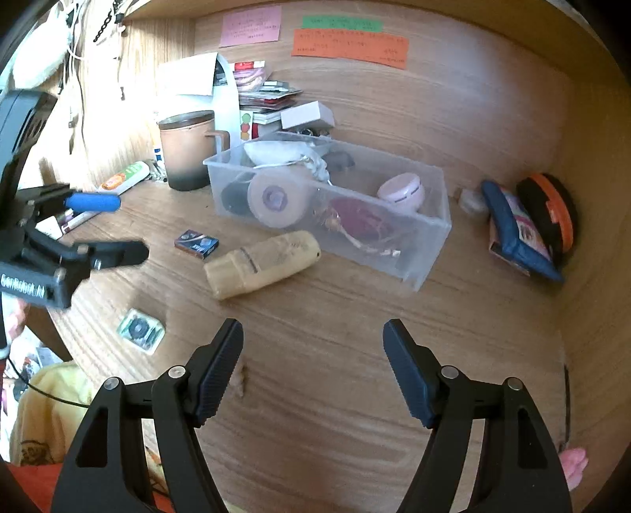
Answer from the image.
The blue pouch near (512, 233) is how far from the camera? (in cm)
~22.5 cm.
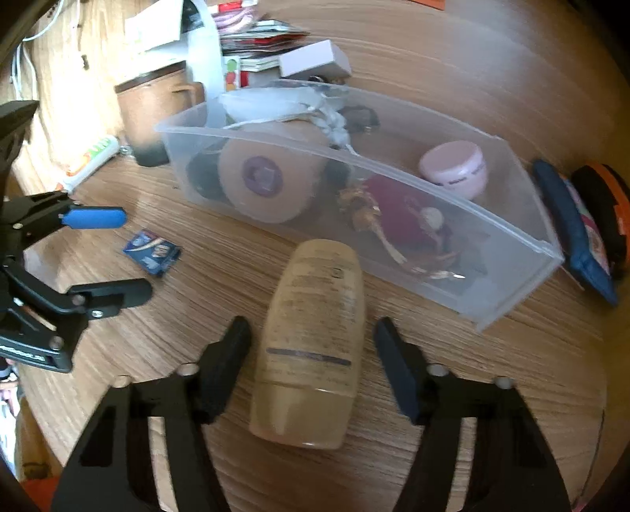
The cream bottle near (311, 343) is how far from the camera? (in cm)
~9.5 cm.
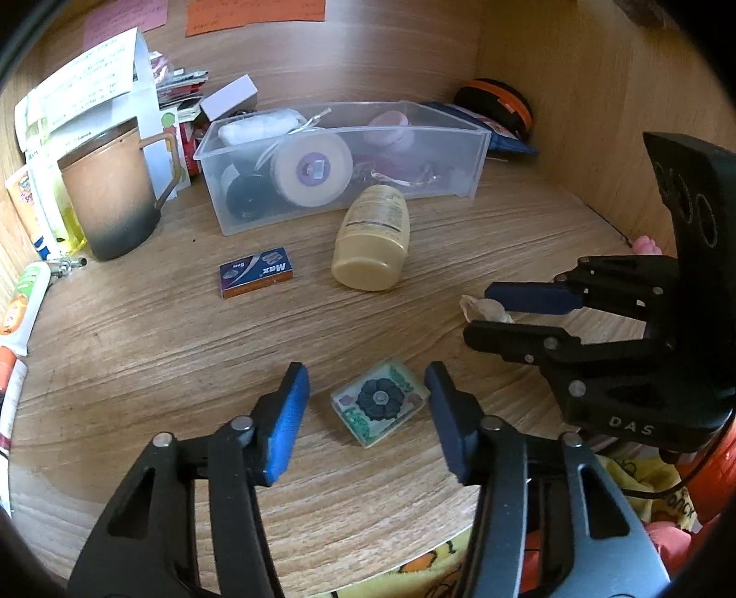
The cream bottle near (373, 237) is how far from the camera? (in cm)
~16.8 cm.
